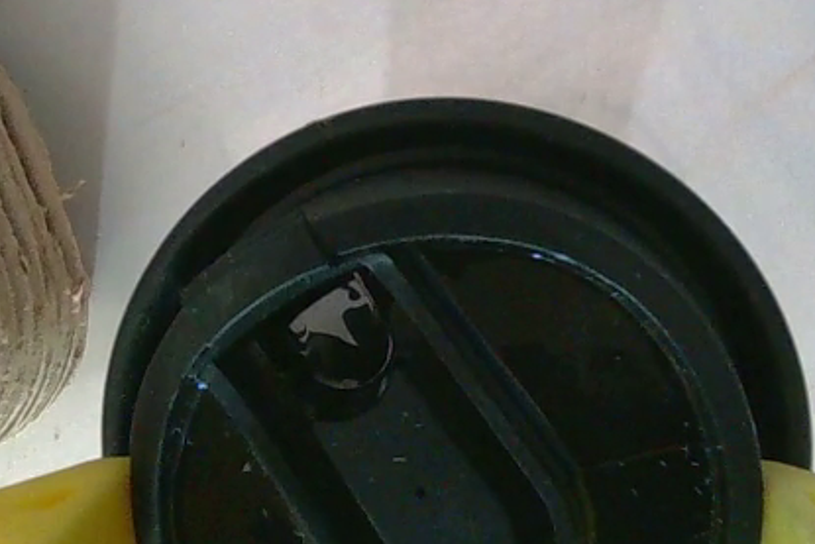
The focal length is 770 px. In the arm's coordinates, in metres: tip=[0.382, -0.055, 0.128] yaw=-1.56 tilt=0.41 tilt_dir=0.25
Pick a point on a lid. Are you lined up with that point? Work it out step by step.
Lid: at (450, 413)
Spot straight below the gripper: (439, 501)
Error right in the image: about 0.002 m
Error up in the image: about 0.014 m
Image right, in the arm's axes = (cos(yaw), sin(yaw)) = (cos(-1.56), sin(-1.56)) = (0.011, -1.000)
Image up, in the arm's axes = (-sin(yaw), cos(yaw)) = (1.000, 0.011)
Move = error right * image right + error up * image up = 0.002 * (0.011, -1.000) + 0.014 * (1.000, 0.011) = (0.014, -0.002) m
New position = tip + move = (0.382, -0.055) + (0.014, -0.002) = (0.396, -0.057) m
Distance to move = sqrt(0.014^2 + (-0.002)^2) = 0.014 m
Lined up (within 0.02 m)? 0.014 < 0.02, so yes
